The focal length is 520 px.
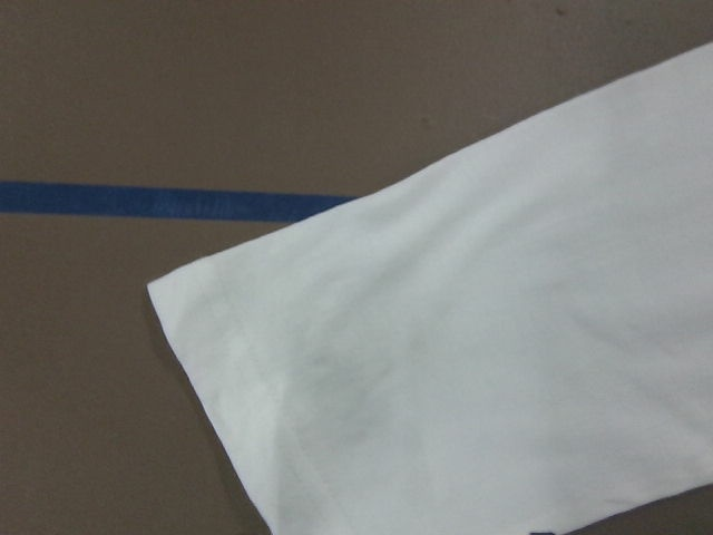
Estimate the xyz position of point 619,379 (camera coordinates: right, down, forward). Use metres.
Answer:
(0.095, 0.039, 0.187)

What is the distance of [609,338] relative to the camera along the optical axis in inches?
7.38

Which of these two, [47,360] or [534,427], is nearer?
[47,360]

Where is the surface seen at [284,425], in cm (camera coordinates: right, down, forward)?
(-2.3, 5.0, 16.7)

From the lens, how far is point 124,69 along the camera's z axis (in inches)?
6.50

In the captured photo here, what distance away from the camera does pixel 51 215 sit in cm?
15.9

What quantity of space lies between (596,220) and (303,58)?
11.9cm

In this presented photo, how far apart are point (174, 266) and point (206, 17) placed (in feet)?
0.27

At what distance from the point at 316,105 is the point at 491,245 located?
0.08 metres

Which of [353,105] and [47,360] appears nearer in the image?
[47,360]

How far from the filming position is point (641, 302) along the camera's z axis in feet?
0.62

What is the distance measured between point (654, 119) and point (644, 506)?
0.14 metres

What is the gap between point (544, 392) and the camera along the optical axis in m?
0.18

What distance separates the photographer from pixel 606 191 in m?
0.19

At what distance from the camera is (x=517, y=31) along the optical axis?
18.9cm

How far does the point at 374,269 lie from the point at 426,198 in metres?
0.03

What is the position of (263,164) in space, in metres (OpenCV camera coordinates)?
(-0.031, -0.035, 0.171)

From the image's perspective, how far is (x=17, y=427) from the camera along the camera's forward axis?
0.15 meters

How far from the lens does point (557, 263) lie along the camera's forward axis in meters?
0.19

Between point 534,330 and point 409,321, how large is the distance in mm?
45

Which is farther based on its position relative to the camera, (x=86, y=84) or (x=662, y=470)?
(x=662, y=470)
